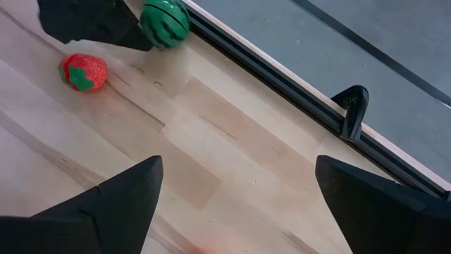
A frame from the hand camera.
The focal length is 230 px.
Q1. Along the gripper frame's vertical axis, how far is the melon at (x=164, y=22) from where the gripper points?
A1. You'd move 7.5 cm up.

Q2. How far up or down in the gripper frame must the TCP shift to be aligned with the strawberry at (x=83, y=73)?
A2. You'd move 2.2 cm up.

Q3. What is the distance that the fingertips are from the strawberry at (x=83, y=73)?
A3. roughly 23.3 cm

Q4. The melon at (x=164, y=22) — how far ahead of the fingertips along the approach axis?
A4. It's 19.3 cm.

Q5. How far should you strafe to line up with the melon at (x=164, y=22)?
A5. I'd say 8.1 cm left.

